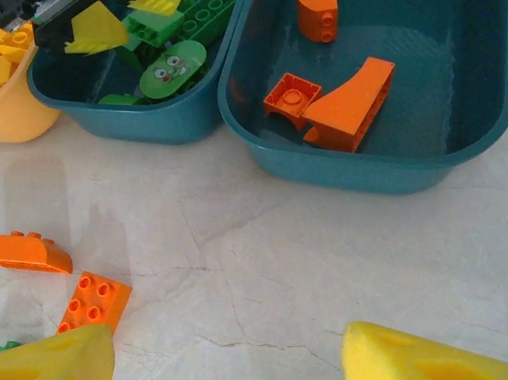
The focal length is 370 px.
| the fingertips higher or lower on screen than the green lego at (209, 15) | lower |
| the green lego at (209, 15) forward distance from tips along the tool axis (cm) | 29.7 |
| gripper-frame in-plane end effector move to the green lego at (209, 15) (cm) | 1.3 left and 7.7 up |
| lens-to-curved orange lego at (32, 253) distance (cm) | 26.2 |
